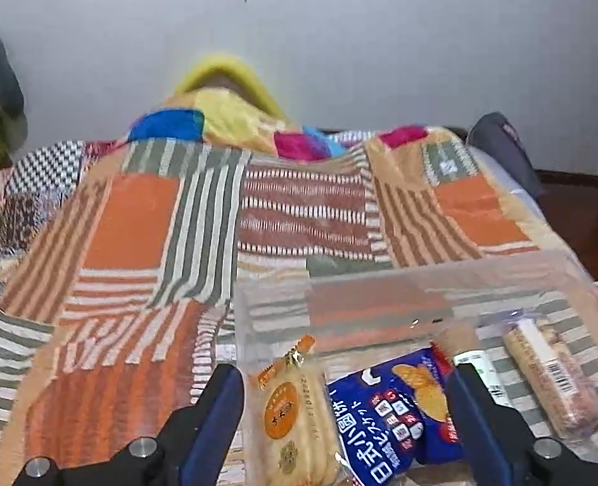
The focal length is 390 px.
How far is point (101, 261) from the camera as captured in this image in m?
0.472

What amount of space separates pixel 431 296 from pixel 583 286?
0.587 feet

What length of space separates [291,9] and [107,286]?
121.8cm

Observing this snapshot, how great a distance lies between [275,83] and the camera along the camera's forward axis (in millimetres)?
1417

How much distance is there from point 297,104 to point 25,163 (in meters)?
1.023

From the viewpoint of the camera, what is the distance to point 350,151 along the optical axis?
666 millimetres

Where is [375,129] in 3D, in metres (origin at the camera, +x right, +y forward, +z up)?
(0.312, 1.580, 0.483)

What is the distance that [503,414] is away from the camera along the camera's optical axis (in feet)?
0.258

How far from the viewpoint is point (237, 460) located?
221 mm

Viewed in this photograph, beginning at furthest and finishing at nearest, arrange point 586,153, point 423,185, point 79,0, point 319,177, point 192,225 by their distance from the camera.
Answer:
point 586,153
point 79,0
point 423,185
point 319,177
point 192,225

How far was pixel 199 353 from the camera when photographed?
0.946 ft

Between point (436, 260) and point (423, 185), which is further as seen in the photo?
point (423, 185)

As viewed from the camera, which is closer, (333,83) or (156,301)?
(156,301)

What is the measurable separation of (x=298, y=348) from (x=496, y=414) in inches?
5.93

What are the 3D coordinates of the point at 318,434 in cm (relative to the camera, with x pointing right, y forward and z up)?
(0.8, 17.0, -9.1)

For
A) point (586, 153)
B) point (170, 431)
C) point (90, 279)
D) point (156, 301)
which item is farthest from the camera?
point (586, 153)

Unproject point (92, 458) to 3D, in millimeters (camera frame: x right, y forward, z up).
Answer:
(-151, 215, -145)

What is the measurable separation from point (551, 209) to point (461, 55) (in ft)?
2.817

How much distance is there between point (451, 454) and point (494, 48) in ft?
5.557

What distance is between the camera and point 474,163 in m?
0.630

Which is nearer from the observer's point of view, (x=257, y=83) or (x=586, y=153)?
(x=257, y=83)

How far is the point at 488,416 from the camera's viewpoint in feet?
0.260

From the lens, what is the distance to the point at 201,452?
78mm
